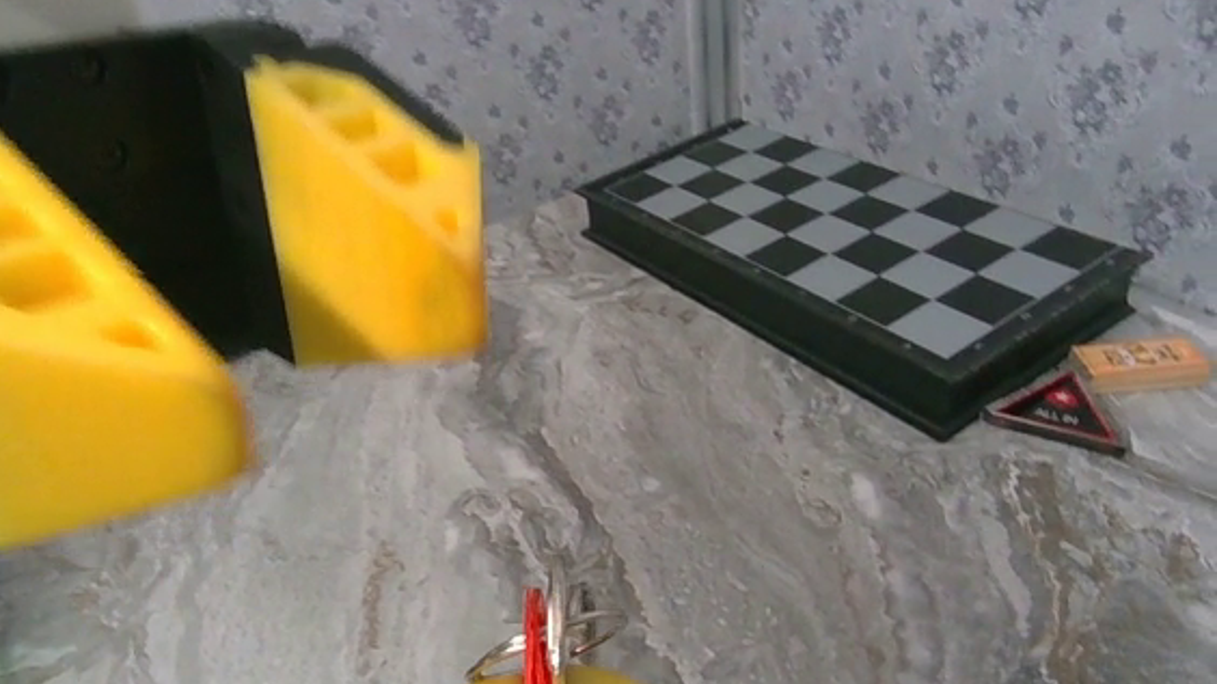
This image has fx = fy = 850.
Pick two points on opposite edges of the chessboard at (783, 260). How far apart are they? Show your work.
True span ≈ 35.9 cm
Opposite edges: (583, 196), (1067, 353)
Apparent span = √((1067 - 583)² + (353 - 196)²) = 509 px
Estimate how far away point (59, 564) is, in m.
0.508
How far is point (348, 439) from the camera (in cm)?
55.7
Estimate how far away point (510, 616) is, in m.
0.424
